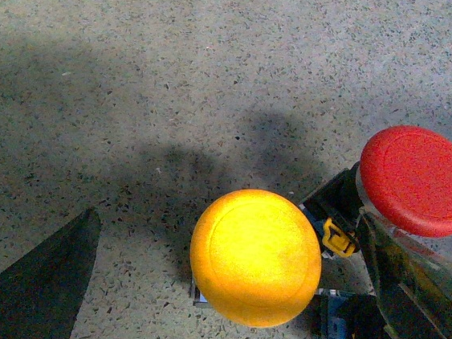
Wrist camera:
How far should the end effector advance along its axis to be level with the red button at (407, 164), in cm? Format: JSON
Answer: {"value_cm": 0.8}
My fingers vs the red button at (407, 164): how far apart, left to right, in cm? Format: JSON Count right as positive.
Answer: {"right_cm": 5.7}
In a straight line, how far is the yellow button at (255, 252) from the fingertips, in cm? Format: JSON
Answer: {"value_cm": 1.8}
